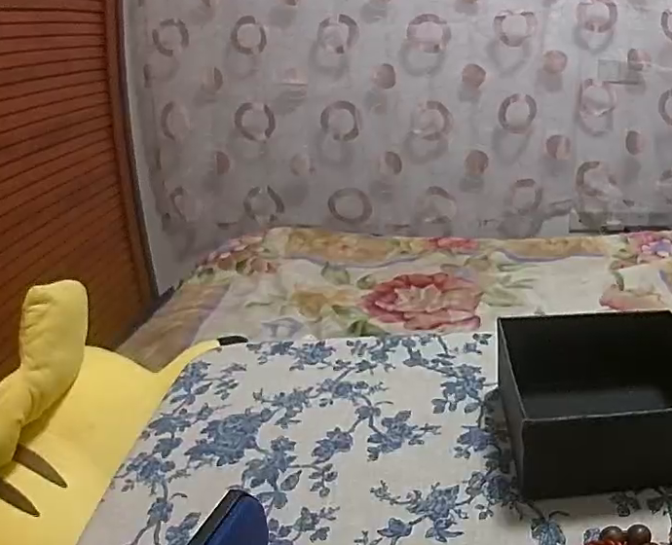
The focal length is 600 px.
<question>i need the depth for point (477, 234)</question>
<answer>~226.4 cm.</answer>
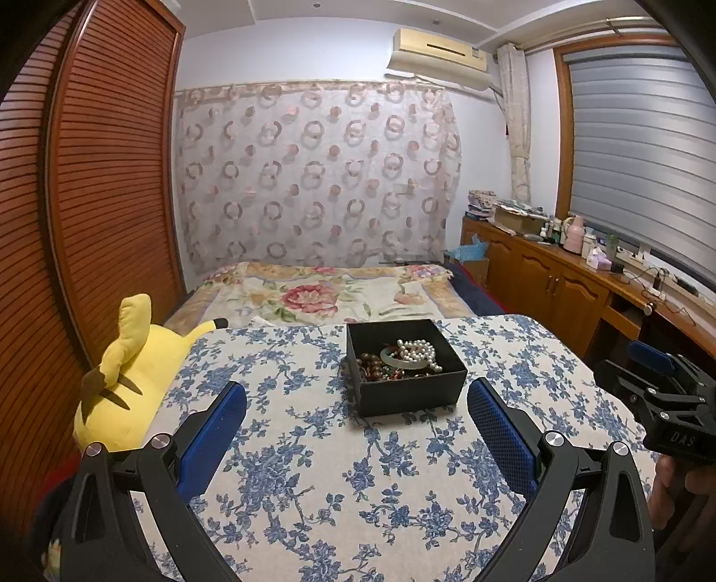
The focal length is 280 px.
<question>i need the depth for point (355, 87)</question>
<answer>~164.5 cm.</answer>
